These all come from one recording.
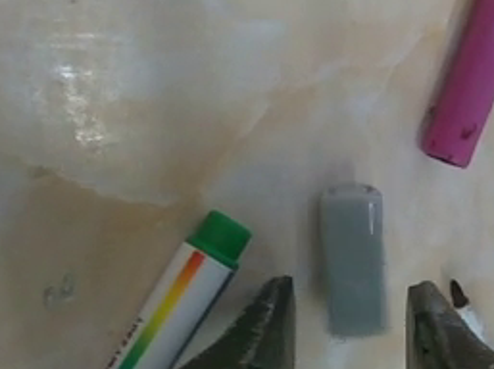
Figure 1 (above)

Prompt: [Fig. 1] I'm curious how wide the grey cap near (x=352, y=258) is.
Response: 1.3 cm

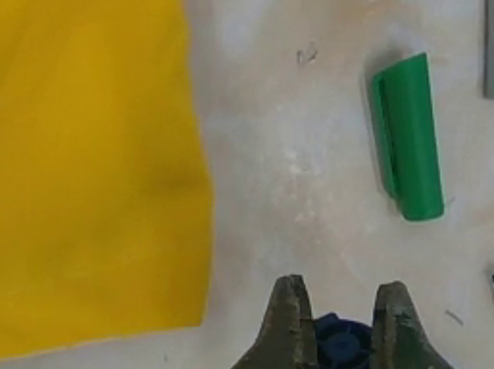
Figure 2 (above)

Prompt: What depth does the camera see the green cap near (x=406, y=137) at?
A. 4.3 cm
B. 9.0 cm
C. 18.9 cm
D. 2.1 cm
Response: C

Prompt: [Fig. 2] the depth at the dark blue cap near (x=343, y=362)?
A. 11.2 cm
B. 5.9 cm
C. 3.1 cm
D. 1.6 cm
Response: A

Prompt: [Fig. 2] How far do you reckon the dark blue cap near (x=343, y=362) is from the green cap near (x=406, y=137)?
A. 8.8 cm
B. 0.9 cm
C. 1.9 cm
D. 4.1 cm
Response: A

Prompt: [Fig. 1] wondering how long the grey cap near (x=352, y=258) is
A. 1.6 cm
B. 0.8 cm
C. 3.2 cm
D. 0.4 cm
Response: C

